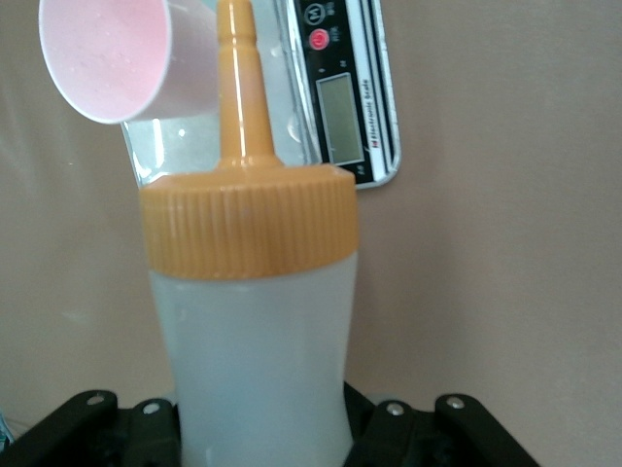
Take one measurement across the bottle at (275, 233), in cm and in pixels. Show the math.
True span ~ 5.5 cm
Edge pixels: (144, 233), (357, 233)
Apparent span = 357 - 144 = 213 px
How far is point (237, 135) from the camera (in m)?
0.099
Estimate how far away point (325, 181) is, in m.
0.093
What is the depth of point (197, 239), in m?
0.087
